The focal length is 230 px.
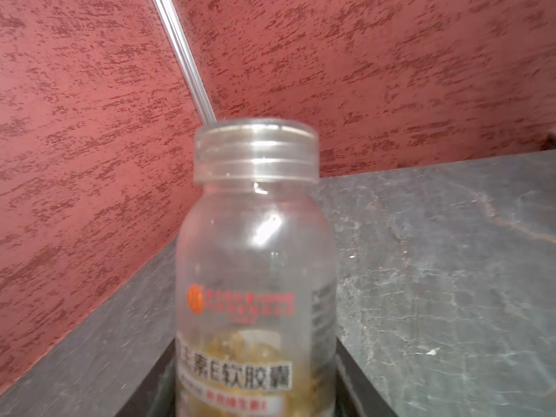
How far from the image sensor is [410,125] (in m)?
0.541

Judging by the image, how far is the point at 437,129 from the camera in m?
0.528

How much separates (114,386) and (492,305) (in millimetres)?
420

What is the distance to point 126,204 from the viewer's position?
498mm

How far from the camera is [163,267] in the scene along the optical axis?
0.471 metres

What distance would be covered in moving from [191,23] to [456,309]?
780 millimetres

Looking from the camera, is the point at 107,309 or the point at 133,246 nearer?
the point at 107,309

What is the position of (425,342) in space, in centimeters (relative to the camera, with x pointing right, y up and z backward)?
(13.3, -11.4, -23.1)

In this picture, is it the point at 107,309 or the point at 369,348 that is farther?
the point at 107,309

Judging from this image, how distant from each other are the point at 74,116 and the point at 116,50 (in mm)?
183

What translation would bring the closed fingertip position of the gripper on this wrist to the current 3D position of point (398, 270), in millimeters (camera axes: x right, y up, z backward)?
(156, -21, -213)

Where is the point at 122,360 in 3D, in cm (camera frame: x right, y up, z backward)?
(-21.3, -19.4, -30.1)

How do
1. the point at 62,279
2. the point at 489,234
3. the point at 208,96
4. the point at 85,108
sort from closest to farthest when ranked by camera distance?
the point at 489,234
the point at 62,279
the point at 85,108
the point at 208,96

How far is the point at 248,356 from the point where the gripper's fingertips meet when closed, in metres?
0.045

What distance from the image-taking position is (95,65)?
1.474 ft

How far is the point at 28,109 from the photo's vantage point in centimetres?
35.7

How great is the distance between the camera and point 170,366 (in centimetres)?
7.0

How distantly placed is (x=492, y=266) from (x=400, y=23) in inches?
16.78

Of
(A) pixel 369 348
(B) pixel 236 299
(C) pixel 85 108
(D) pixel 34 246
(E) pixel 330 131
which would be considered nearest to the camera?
(B) pixel 236 299

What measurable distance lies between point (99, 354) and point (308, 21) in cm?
69.3

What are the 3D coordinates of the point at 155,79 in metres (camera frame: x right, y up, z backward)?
(-0.319, 0.313, -0.575)

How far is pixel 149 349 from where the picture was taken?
304mm

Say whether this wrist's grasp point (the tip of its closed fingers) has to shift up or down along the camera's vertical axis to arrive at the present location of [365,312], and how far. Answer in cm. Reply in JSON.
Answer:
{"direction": "down", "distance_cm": 5.6}

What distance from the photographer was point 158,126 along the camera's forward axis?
578mm

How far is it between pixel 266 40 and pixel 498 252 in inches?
22.66

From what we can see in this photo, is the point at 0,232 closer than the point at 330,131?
Yes

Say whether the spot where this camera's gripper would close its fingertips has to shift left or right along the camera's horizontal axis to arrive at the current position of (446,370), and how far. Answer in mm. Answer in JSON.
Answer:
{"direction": "right", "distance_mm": 147}
